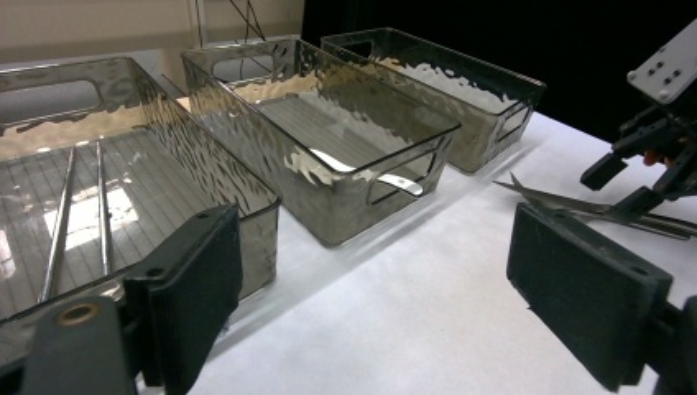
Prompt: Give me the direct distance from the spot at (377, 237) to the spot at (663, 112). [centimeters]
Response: 29.0

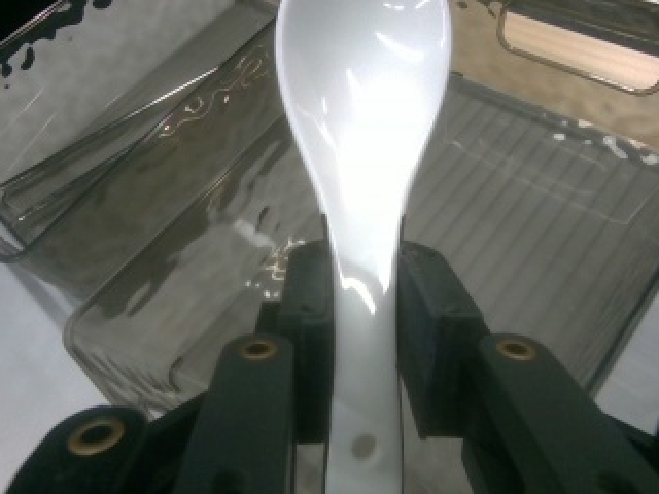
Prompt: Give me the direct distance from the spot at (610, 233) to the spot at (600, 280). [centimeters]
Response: 2.8

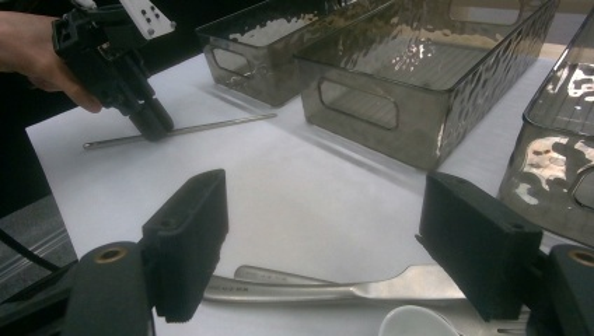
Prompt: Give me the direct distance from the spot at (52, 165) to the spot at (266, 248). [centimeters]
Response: 30.6

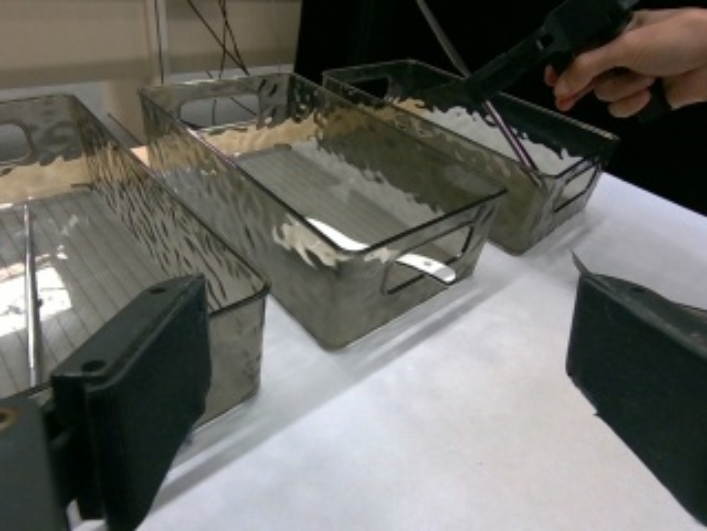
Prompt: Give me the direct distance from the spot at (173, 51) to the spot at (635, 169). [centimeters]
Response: 117.8

